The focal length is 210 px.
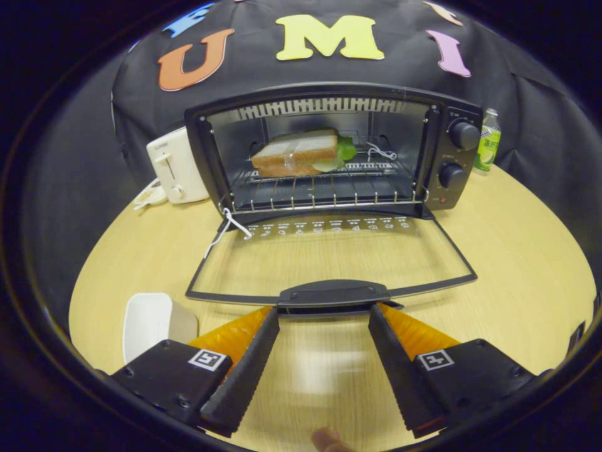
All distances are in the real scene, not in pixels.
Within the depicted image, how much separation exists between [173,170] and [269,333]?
1.086ft

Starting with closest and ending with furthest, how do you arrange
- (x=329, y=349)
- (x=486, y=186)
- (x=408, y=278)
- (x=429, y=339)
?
(x=429, y=339), (x=329, y=349), (x=408, y=278), (x=486, y=186)

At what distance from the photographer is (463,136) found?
0.14 meters

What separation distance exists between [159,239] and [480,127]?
0.48 metres

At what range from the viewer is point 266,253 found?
23.0 centimetres

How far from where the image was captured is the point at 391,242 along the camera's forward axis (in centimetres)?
22.7

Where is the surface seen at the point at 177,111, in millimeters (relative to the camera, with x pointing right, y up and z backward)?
(-449, 458, -506)

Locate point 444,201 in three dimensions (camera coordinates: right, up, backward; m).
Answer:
(0.189, 0.041, -0.224)

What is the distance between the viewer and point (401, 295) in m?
0.14

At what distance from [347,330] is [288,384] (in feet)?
0.24

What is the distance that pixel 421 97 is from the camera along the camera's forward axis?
0.443ft

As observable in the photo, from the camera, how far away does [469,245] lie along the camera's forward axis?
201mm

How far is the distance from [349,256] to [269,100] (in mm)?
200

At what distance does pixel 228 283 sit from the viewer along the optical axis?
199mm

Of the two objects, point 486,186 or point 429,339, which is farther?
point 486,186

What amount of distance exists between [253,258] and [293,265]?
4.8 centimetres

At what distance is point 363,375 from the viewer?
11.1 cm

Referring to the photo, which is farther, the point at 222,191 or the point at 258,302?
the point at 222,191

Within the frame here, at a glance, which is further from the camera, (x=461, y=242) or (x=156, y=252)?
(x=156, y=252)

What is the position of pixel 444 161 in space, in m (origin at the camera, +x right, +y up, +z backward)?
(0.162, 0.089, -0.184)

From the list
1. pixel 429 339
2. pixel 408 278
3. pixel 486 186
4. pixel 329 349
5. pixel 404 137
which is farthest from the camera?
pixel 486 186

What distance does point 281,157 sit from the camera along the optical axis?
0.799 ft

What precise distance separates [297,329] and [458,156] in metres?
0.27
